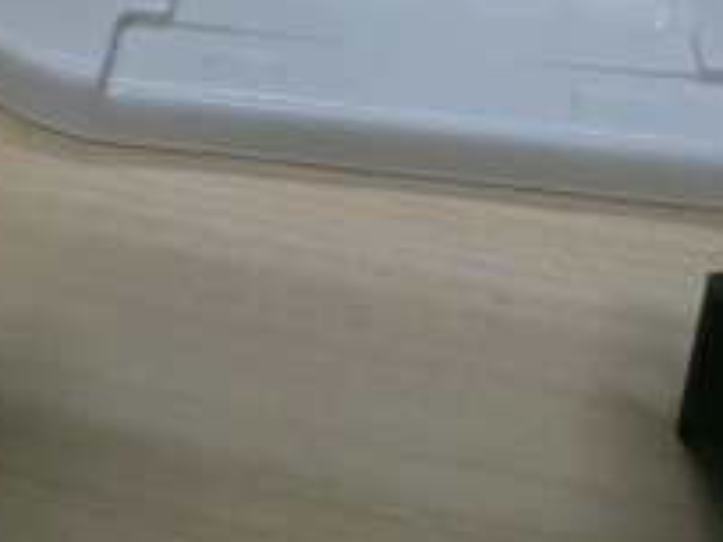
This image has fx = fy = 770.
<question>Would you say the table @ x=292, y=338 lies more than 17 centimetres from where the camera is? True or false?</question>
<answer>False</answer>
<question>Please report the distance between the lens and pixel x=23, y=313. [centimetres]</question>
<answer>9.7 centimetres</answer>
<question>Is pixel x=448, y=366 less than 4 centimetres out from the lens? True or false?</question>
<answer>False</answer>
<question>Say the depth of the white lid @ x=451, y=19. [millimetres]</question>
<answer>123 millimetres</answer>
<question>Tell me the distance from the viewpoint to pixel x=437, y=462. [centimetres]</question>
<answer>9.6 centimetres</answer>
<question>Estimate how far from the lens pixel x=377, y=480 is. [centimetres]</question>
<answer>9.4 centimetres</answer>
